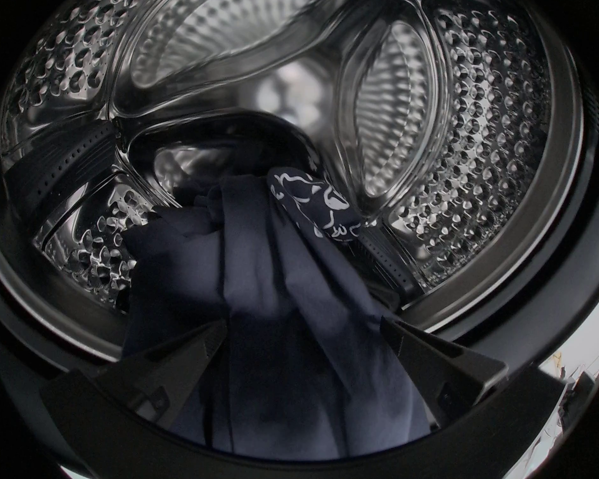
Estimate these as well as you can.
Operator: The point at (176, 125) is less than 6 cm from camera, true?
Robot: nope
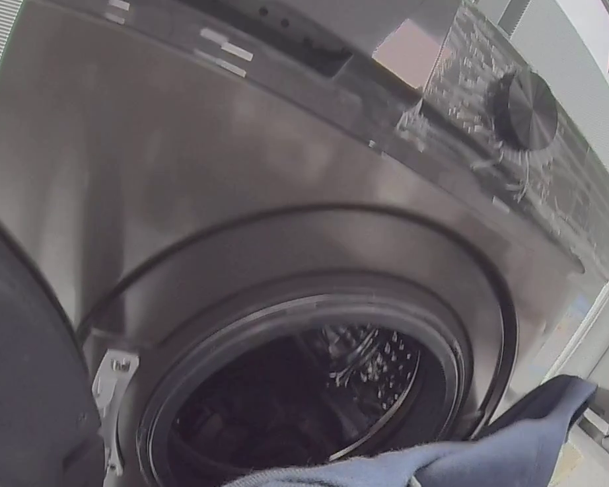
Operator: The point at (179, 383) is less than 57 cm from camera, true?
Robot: yep
